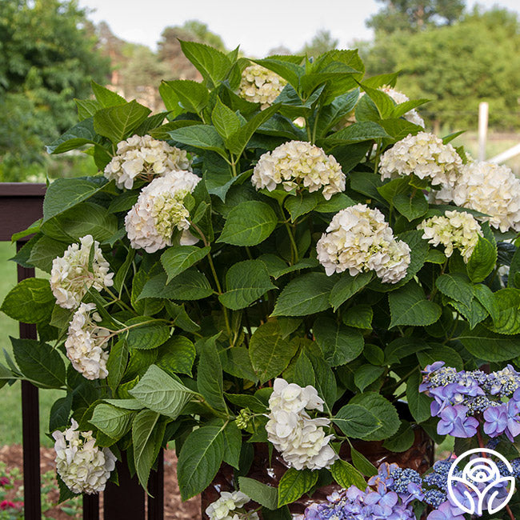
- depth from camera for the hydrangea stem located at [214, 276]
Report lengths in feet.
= 5.5
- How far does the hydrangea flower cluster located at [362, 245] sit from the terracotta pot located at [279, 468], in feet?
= 1.5
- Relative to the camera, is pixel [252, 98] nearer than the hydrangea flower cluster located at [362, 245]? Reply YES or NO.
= NO
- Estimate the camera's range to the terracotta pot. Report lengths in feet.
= 5.4
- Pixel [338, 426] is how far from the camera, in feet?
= 5.0
